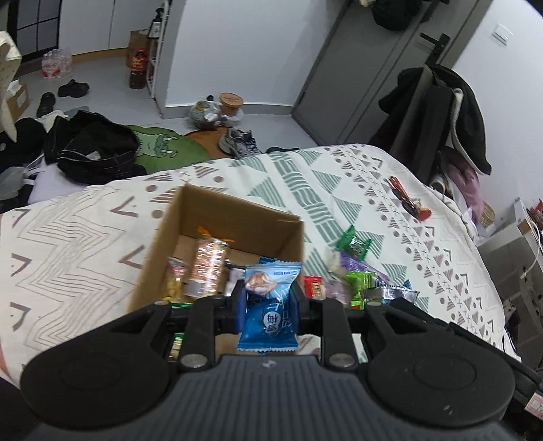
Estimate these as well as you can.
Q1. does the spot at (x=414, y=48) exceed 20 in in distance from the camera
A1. Yes.

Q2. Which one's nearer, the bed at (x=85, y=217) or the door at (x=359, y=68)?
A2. The bed.

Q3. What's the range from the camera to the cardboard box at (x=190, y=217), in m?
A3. Roughly 0.309 m.

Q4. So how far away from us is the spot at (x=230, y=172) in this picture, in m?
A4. Roughly 0.452 m.

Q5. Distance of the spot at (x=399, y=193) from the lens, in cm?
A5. Roughly 60.5 cm.

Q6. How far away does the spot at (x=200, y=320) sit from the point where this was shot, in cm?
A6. Roughly 8.2 cm.

